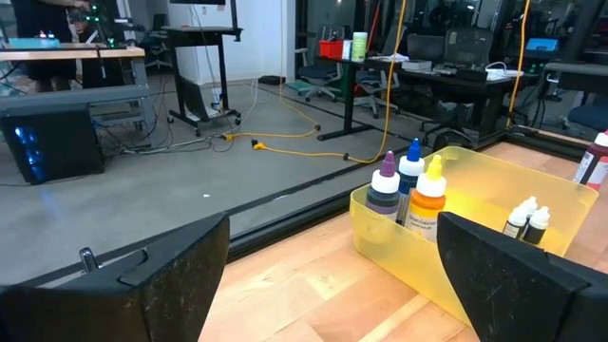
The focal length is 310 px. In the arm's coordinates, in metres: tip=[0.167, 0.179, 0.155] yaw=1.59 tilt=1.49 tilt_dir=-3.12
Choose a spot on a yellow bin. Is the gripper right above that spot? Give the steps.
Yellow bin: at (490, 184)
Spot straight below the gripper: below the image
Error right in the image ≈ 0.267 m
Error up in the image ≈ 0.316 m
Image right, in the arm's axes = (cos(yaw), sin(yaw)) = (cos(1.59), sin(1.59)) = (-0.019, 1.000)
Image up, in the arm's axes = (-sin(yaw), cos(yaw)) = (-1.000, -0.019)
Move = error right × image right + error up × image up = 0.267 × (-0.019, 1.000) + 0.316 × (-1.000, -0.019) = (-0.321, 0.261) m
Target = tip + move = (0.167, 0.179) + (-0.321, 0.261) = (-0.154, 0.440) m
Distance to move = √((-0.321)² + 0.261²) = 0.414 m
Lined up (within 0.02 m)? 0.414 ≥ 0.02, so no
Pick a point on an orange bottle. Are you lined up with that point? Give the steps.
Orange bottle: at (427, 199)
Spot straight below the gripper: below the image
Error right in the image ≈ 0.112 m
Error up in the image ≈ 0.173 m
Image right, in the arm's axes = (cos(yaw), sin(yaw)) = (cos(1.59), sin(1.59)) = (-0.019, 1.000)
Image up, in the arm's axes = (-sin(yaw), cos(yaw)) = (-1.000, -0.019)
Move = error right × image right + error up × image up = 0.112 × (-0.019, 1.000) + 0.173 × (-1.000, -0.019) = (-0.175, 0.109) m
Target = tip + move = (0.167, 0.179) + (-0.175, 0.109) = (-0.008, 0.288) m
Distance to move = √((-0.175)² + 0.109²) = 0.206 m
Lined up (within 0.02 m)? 0.206 ≥ 0.02, so no
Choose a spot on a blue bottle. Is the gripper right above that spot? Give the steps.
Blue bottle: at (412, 162)
Spot straight below the gripper: below the image
Error right in the image ≈ 0.110 m
Error up in the image ≈ 0.228 m
Image right, in the arm's axes = (cos(yaw), sin(yaw)) = (cos(1.59), sin(1.59)) = (-0.019, 1.000)
Image up, in the arm's axes = (-sin(yaw), cos(yaw)) = (-1.000, -0.019)
Move = error right × image right + error up × image up = 0.110 × (-0.019, 1.000) + 0.228 × (-1.000, -0.019) = (-0.230, 0.106) m
Target = tip + move = (0.167, 0.179) + (-0.230, 0.106) = (-0.063, 0.285) m
Distance to move = √((-0.230)² + 0.106²) = 0.253 m
Lined up (within 0.02 m)? 0.253 ≥ 0.02, so no
